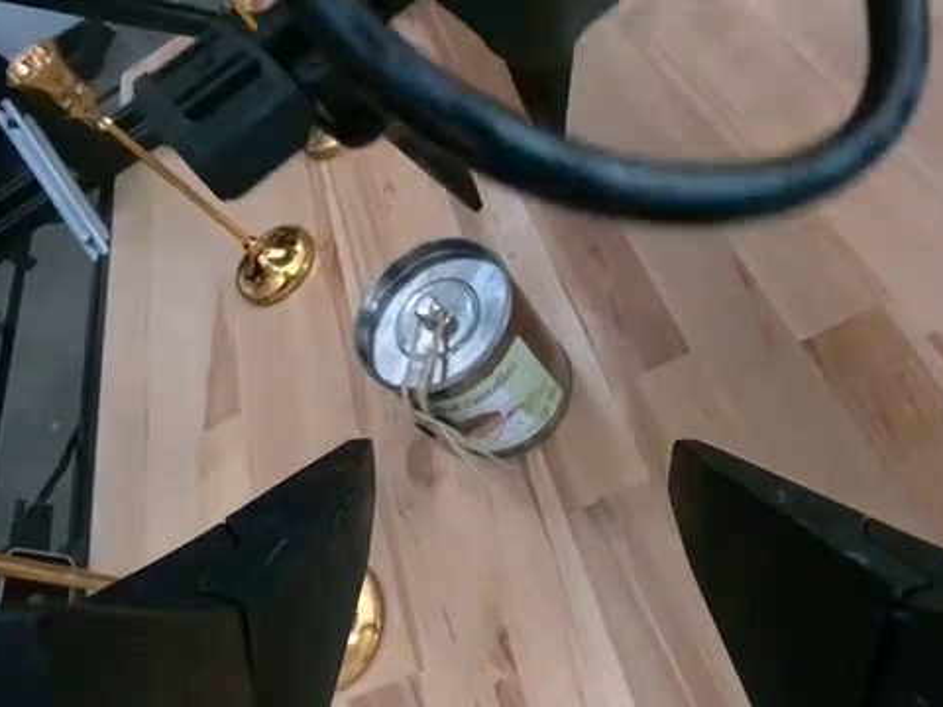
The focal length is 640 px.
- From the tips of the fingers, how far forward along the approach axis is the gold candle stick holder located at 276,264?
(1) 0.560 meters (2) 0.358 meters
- 2
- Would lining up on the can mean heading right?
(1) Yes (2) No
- 2
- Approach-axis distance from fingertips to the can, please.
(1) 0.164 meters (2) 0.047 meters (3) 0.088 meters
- 1
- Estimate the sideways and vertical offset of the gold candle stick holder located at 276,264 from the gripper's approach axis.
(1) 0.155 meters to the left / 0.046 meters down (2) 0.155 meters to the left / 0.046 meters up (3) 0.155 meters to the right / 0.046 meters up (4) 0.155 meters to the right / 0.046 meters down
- 1
